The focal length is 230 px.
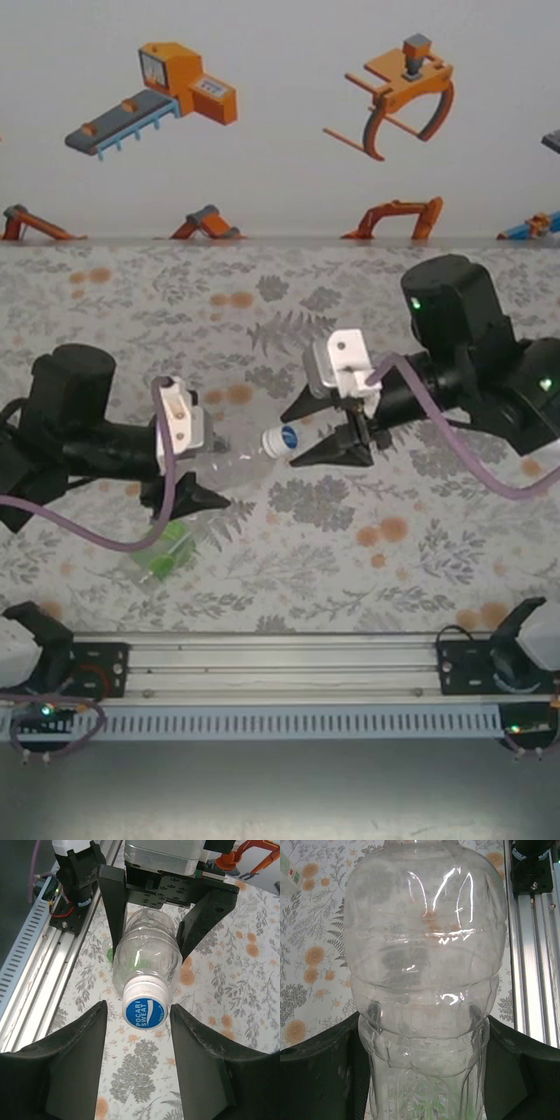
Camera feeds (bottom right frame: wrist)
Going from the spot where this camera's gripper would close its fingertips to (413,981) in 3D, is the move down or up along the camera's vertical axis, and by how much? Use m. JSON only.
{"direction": "up", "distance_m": 0.019}

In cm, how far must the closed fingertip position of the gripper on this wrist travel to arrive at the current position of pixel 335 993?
31.5

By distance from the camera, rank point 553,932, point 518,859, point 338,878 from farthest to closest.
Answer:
point 338,878
point 518,859
point 553,932

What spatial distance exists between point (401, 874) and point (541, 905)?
431mm

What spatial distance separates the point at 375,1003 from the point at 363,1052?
48mm

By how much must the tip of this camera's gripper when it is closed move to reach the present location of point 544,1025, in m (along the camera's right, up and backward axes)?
(0.196, -0.053, -0.212)

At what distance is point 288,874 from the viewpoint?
0.467m

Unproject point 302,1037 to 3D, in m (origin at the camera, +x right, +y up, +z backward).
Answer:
(-0.209, -0.102, -0.405)

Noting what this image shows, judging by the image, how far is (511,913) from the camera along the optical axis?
42.5cm

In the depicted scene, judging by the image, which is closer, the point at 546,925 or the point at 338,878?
the point at 546,925

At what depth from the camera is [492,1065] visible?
0.098 metres

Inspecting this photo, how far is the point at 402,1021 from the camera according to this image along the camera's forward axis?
0.075 metres

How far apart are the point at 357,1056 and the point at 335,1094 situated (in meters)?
0.024

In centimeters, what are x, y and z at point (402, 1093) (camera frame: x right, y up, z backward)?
(-0.7, -4.2, -8.4)

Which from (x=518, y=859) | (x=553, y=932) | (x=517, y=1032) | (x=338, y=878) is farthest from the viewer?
(x=338, y=878)

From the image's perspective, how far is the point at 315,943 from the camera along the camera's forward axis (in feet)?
1.507

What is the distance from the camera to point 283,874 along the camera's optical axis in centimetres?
45.4

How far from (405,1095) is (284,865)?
52.8 centimetres

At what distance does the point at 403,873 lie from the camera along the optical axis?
0.248 ft

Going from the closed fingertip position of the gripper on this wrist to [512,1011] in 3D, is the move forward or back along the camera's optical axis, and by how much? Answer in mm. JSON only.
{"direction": "forward", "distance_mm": 224}

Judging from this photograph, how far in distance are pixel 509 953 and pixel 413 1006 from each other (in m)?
0.371

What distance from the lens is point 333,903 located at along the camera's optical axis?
1.584 ft

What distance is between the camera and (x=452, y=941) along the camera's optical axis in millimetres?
74

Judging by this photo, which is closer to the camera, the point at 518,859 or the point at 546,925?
the point at 546,925

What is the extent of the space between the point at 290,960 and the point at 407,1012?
0.462 metres

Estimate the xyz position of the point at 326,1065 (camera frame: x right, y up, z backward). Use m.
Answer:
(-0.030, -0.028, -0.074)

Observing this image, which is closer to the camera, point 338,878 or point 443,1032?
point 443,1032
